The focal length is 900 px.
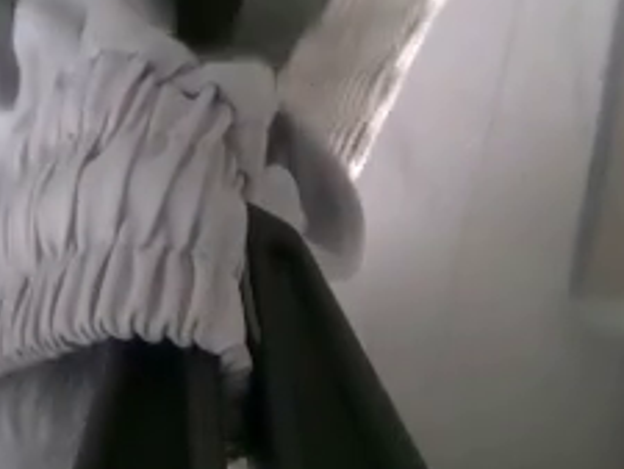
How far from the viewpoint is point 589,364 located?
114.6cm

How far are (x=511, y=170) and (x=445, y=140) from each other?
9.4 cm

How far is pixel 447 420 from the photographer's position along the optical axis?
3.486 ft

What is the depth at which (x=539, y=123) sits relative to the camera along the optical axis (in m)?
1.079

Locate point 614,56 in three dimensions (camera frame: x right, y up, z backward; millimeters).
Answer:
(335, 202, -1113)

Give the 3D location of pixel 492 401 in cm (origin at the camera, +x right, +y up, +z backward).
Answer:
(20.0, -19.2, -108.7)

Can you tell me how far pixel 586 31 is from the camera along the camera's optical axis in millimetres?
1101

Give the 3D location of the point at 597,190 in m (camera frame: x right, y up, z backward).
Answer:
(0.316, 0.050, -1.106)

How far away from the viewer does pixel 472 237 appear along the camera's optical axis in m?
1.054

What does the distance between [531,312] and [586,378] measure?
12.0 centimetres

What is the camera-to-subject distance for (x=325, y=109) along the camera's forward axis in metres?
0.520

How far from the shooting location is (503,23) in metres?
1.045

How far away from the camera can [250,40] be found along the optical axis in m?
0.685

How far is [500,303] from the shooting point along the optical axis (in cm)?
107.9
